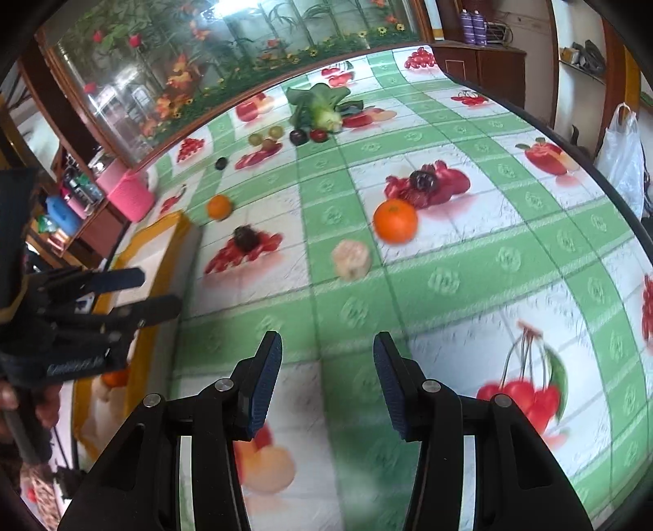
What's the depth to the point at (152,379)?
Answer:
roughly 16 centimeters
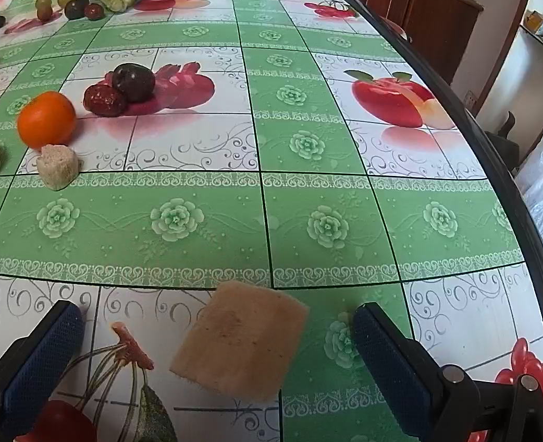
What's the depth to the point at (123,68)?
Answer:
roughly 16 centimeters
